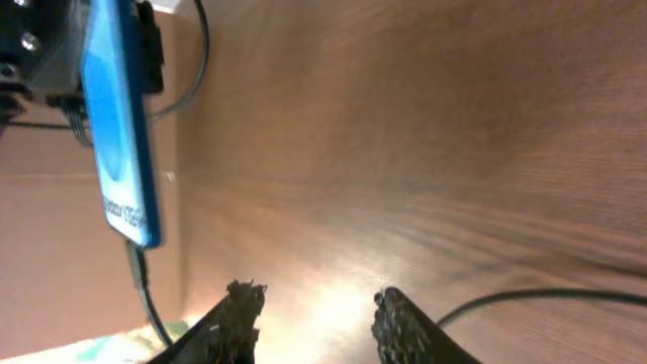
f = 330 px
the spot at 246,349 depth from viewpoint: 9 centimeters
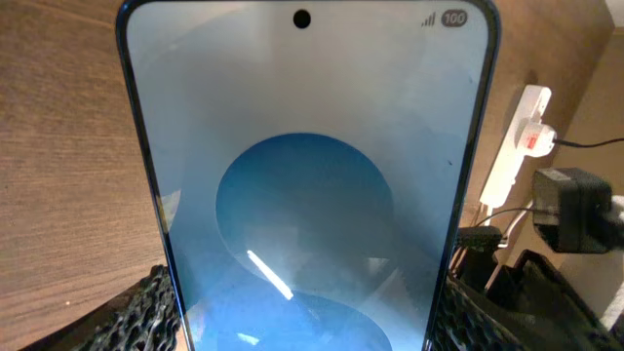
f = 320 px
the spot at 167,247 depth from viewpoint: 9 centimeters
